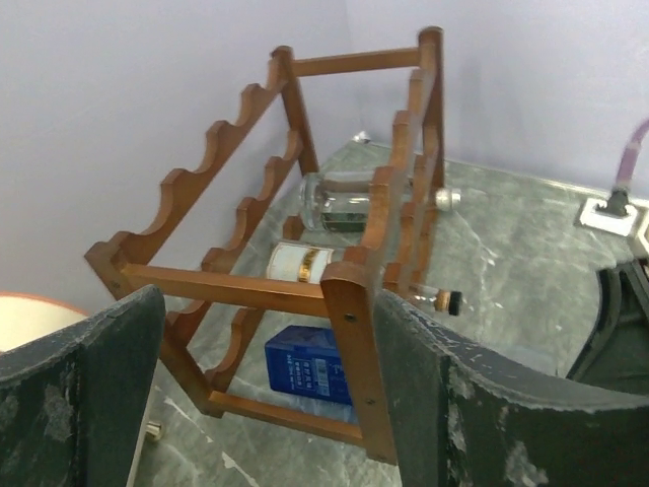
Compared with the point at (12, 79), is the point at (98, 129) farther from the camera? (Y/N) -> Y
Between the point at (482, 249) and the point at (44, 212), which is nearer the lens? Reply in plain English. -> The point at (44, 212), it seems.
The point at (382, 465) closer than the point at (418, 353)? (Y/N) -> N
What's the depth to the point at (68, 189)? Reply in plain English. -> Around 20.7in.
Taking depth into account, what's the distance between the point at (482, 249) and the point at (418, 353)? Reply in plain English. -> My estimate is 22.2in.
